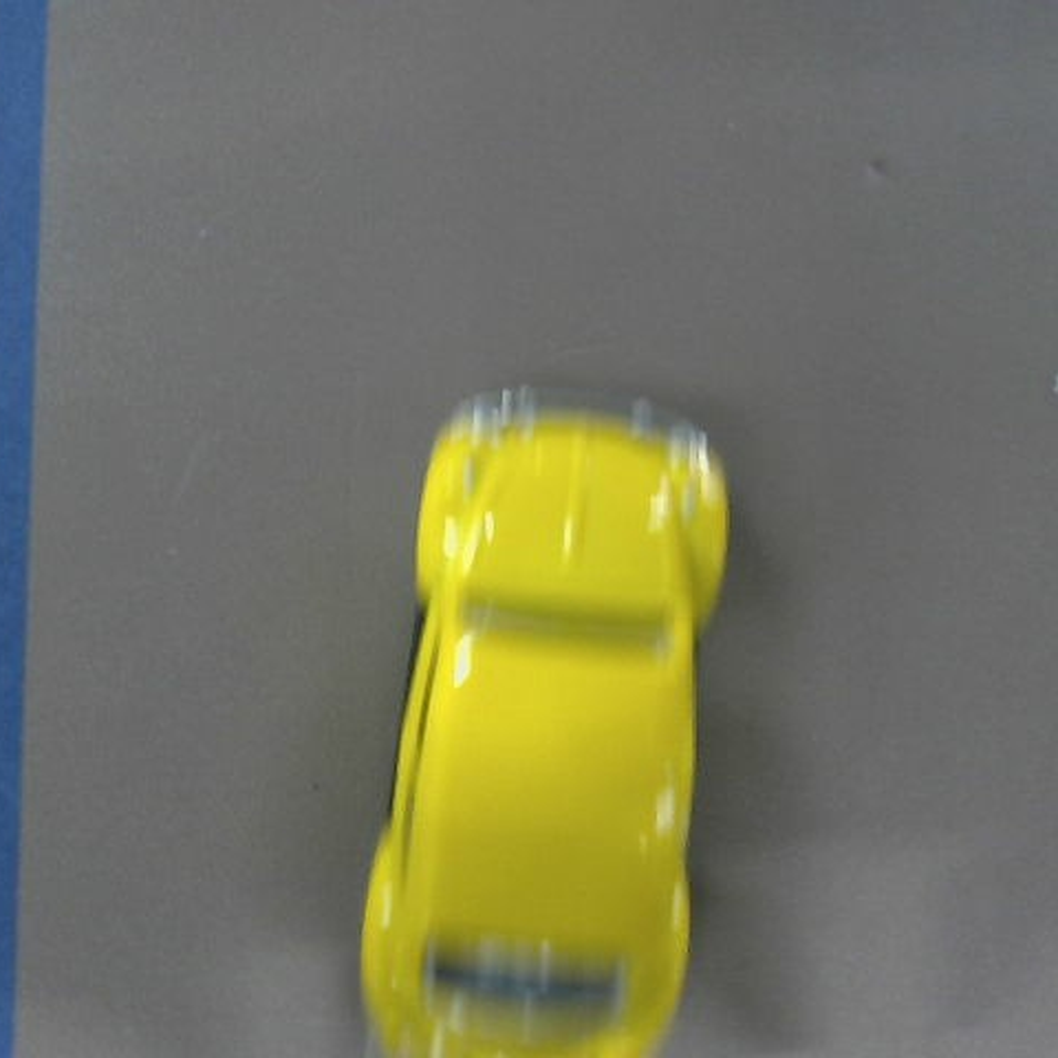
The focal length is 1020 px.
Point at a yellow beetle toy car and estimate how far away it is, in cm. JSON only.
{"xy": [525, 931], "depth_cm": 13.9}
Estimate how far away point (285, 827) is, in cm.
16.9
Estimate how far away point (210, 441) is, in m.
0.182
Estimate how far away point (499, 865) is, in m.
0.140
